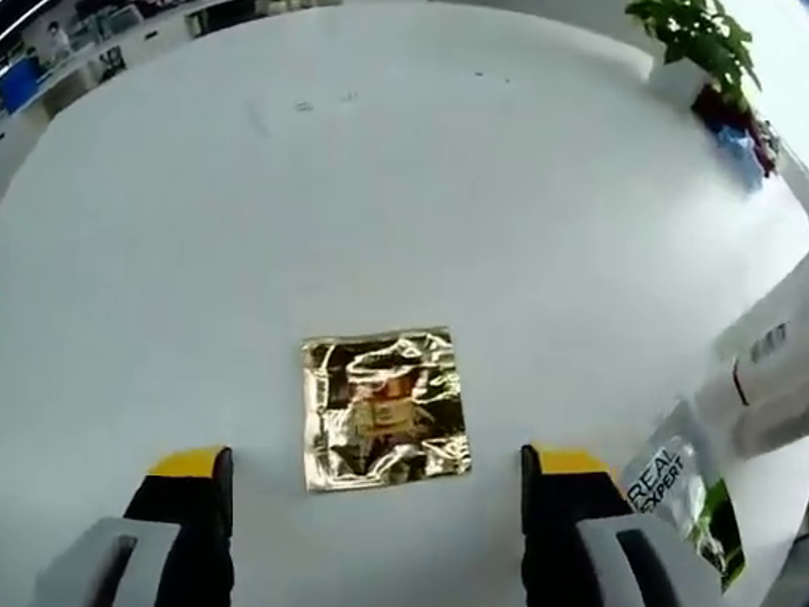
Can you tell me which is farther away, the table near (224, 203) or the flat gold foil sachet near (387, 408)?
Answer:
Of the table near (224, 203) and the flat gold foil sachet near (387, 408), the one farther from the camera is the table.
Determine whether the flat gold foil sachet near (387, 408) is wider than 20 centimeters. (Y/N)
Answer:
N
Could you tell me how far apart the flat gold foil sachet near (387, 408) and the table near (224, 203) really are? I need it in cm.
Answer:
A string stretched from the flat gold foil sachet near (387, 408) to the table near (224, 203) would measure 15.6 centimeters.
